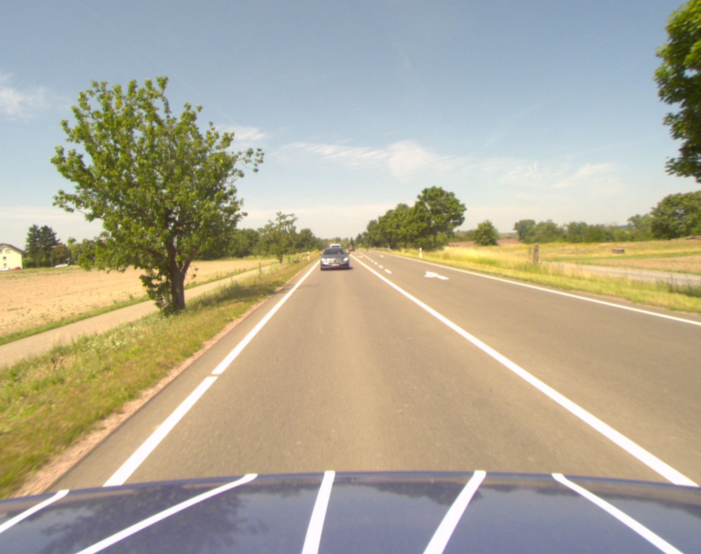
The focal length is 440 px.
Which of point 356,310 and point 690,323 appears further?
point 356,310

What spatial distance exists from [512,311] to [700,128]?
525 cm

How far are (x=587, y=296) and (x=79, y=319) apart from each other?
1941cm

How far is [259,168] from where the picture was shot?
14.6m

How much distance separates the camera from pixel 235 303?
13.5 metres

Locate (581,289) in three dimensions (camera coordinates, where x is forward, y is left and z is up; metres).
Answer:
(13.80, -6.89, -0.34)

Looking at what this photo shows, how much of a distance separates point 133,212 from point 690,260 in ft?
119

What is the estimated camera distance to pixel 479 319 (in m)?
9.49

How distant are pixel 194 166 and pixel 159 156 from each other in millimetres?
1140

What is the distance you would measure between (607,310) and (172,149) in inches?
498

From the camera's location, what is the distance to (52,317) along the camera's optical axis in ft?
70.1

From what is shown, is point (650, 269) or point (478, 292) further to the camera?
point (650, 269)

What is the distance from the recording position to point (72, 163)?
40.2 ft

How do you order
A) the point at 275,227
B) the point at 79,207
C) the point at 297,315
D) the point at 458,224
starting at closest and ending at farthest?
the point at 297,315 < the point at 79,207 < the point at 275,227 < the point at 458,224

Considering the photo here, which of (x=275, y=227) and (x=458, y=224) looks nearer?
(x=275, y=227)

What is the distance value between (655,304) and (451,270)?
604 inches

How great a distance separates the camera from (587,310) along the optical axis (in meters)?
10.4

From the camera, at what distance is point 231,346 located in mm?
7644

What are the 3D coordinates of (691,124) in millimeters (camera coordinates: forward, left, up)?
(9395, -7044, 3176)

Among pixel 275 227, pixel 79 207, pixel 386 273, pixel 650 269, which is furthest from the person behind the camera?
pixel 275 227

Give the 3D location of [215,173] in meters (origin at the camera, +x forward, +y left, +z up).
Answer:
(12.71, 4.02, 3.05)

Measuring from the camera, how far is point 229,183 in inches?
616

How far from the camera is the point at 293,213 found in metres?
47.0
